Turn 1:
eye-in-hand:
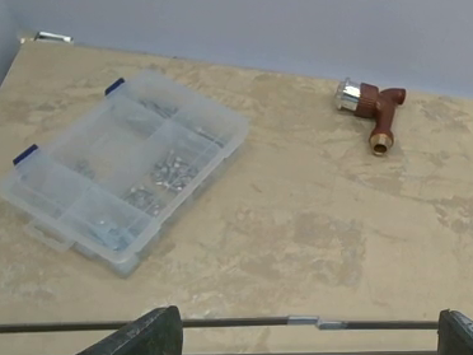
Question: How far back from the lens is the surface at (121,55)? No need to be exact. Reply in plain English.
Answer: I'd say 699mm.

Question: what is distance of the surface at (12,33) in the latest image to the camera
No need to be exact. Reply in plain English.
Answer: Roughly 707mm.

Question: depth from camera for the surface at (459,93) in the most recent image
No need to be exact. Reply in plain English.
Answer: Close to 693mm.

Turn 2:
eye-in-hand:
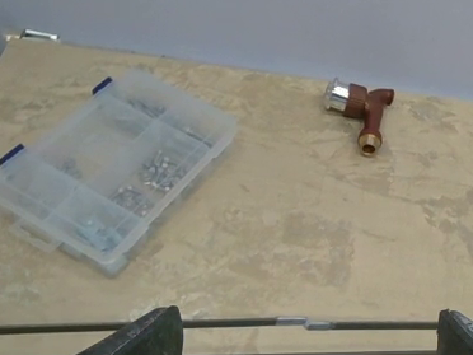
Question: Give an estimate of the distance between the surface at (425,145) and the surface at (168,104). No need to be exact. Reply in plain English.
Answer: About 297mm.

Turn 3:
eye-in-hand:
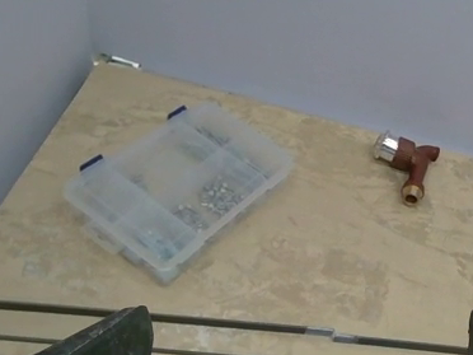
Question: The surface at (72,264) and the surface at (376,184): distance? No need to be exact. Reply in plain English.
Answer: They're about 353mm apart.

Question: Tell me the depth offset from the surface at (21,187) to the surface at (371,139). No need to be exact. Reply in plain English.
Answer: Close to 117mm.

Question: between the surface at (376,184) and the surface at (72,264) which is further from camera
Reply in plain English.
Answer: My answer is the surface at (376,184).

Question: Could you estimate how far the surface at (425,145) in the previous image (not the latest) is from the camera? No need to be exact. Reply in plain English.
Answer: Roughly 635mm from the viewpoint.

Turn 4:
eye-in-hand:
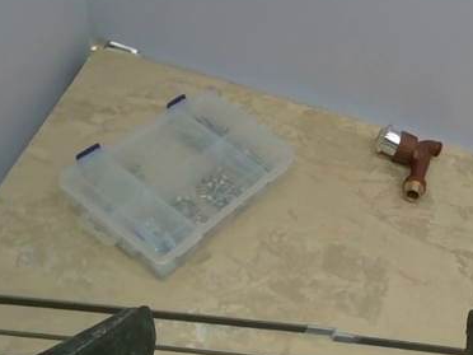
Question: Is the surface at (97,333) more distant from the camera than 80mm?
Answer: Yes

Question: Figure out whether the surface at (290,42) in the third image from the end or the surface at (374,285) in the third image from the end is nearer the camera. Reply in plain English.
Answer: The surface at (374,285) in the third image from the end.

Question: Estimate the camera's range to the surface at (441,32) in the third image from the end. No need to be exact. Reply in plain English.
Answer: The camera is 642mm from the surface at (441,32) in the third image from the end.

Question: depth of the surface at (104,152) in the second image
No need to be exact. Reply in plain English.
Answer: The surface at (104,152) in the second image sits about 561mm away.

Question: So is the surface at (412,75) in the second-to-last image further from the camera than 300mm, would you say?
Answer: Yes

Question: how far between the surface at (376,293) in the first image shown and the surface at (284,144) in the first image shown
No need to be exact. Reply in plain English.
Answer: Around 203mm, point to point.

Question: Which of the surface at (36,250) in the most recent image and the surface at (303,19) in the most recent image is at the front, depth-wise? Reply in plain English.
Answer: The surface at (36,250) in the most recent image, I think.

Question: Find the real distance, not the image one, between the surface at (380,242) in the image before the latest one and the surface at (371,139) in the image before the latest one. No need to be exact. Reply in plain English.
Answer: Around 173mm, point to point.

